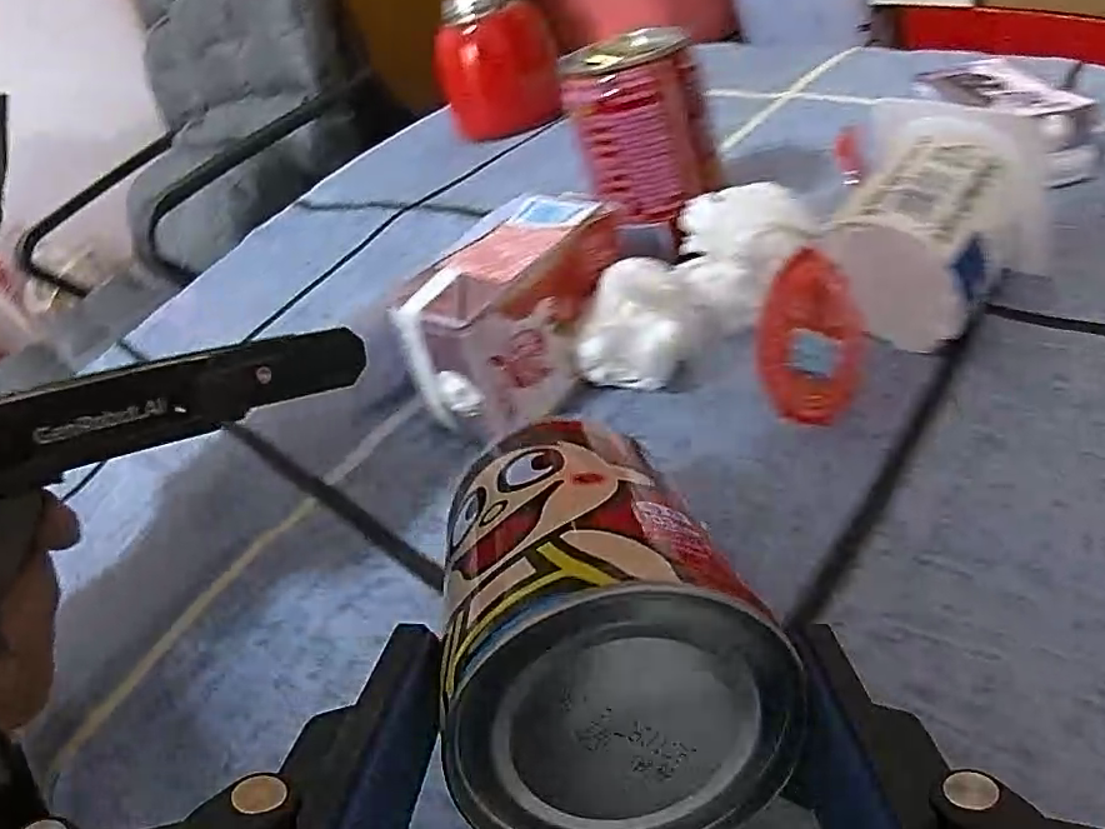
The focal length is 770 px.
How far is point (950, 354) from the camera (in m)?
0.208
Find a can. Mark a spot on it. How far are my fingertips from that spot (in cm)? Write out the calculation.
Where the fingertips would meet: at (611, 665), depth ≈ 12.9 cm
Can: at (621, 692), depth ≈ 10.3 cm
Ahead = object depth - fingertip depth = 10.3 - 12.9 = -2.6 cm
Right of the fingertips ≈ 0.1 cm
Down from the fingertips ≈ -0.3 cm
Straight-line distance = √(ahead² + right² + down²) = √((-2.6)² + 0.1² + (-0.3)²) = 2.6 cm
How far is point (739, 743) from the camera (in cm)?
10.5
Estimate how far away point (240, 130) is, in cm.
65.8
